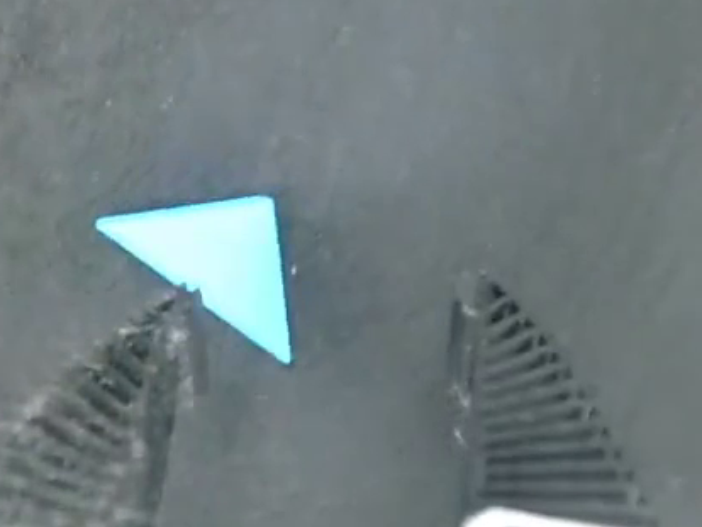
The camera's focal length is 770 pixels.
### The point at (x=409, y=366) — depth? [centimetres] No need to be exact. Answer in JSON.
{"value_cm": 19}

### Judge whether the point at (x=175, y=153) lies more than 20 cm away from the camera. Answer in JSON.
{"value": false}

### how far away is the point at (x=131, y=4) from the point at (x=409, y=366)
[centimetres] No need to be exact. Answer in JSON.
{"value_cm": 10}

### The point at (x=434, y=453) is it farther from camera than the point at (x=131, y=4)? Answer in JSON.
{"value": true}

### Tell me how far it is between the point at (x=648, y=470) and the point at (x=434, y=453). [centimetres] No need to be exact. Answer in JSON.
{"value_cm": 6}

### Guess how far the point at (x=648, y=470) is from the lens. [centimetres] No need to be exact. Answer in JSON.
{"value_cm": 21}

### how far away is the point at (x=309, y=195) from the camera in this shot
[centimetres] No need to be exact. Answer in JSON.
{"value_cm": 17}

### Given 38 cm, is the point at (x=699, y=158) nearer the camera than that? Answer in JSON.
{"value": true}

